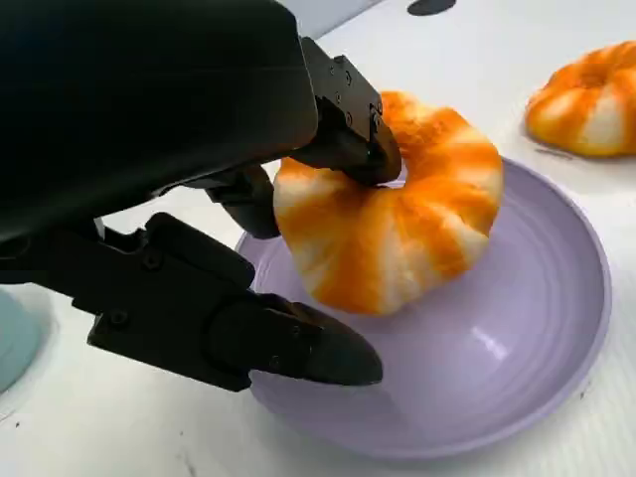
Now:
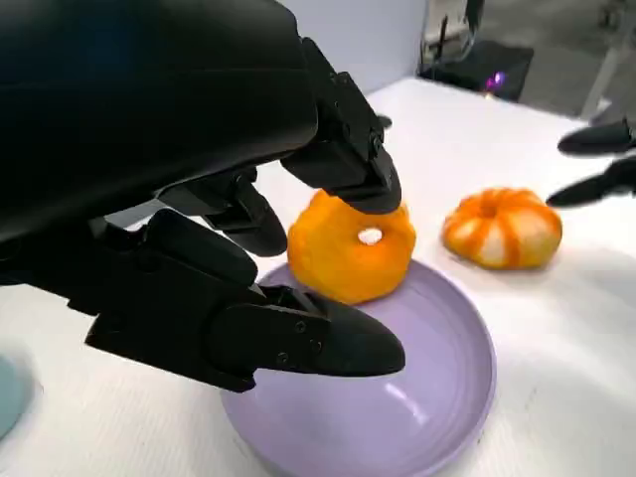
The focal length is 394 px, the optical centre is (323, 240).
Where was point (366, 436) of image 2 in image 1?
[413, 383]
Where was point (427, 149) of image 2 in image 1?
[503, 22]
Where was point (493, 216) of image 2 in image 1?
[602, 82]
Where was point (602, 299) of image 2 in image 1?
out of view
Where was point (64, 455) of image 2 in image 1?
[75, 395]
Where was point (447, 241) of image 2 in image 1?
[531, 130]
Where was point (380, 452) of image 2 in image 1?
[432, 404]
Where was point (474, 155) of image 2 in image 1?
[571, 18]
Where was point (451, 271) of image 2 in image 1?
[538, 167]
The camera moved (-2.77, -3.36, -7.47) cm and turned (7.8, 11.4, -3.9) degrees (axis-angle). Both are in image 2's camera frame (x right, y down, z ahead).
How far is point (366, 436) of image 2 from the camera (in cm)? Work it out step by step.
Same point in image 1: (413, 383)
Lens distortion: small
Without the rotation = (413, 383) rotated by (-7.8, -11.4, 3.9) degrees = (324, 447)
Disparity in x = 324 - 366 = -42 px
Pixels from centre = 324 - 323 = 1 px
Depth = (focal length * move right - pixels from centre * move ahead) / disparity = (394 * (-2.77) - 1 * (-7.47)) / (-42) = (-1091.38 - (-7.47)) / (-42) = -1083.91 / (-42) = 25.8 cm
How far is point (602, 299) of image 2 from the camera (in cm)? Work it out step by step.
Same point in image 1: out of view, so can't triangulate
Estimated depth ~ 33.6 cm
